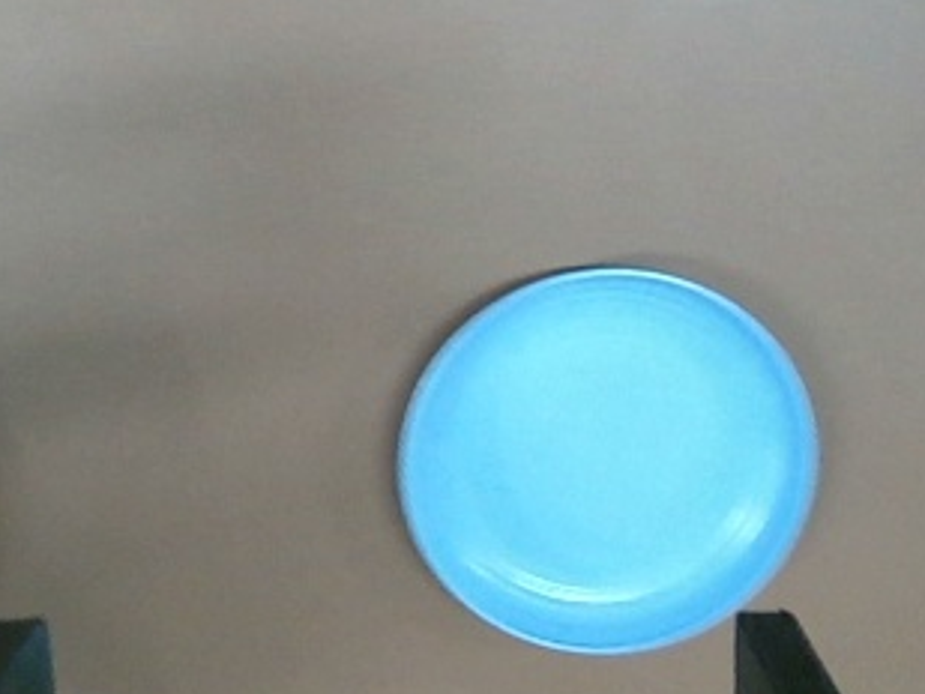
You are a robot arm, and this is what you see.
> Should the blue plate near 606,453 go left or right if it is to be horizontally centred in this photo?
Left
> Does the blue plate near 606,453 have a width larger than 34 cm?
No
